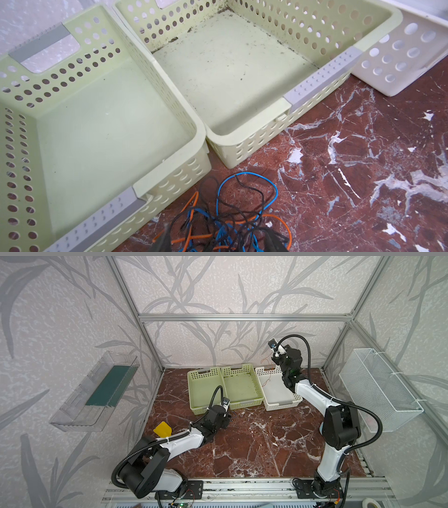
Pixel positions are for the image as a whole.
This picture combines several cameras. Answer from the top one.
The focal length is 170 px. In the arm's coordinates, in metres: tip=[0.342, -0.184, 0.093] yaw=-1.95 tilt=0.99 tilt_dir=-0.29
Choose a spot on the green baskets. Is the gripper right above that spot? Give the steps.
Green baskets: pixel (198, 134)
Where the gripper would land: (228, 243)
Gap right in the image ≈ -0.013 m
Gap up in the image ≈ 0.064 m
Image right, in the arm's axes = (cos(yaw), sin(yaw)) = (cos(-1.95), sin(-1.95)) = (-0.370, -0.929)
Image up, in the arm's axes = (-sin(yaw), cos(yaw)) = (0.929, -0.370)
Move = gap right × image right + gap up × image up = -0.013 × (-0.370, -0.929) + 0.064 × (0.929, -0.370) = (0.064, -0.012) m
New position = tip + move = (0.342, -0.184) + (0.064, -0.012) = (0.406, -0.196) m
Distance to move = √(0.064² + (-0.012)²) = 0.065 m
Lined up (within 0.02 m)? 0.065 ≥ 0.02, so no
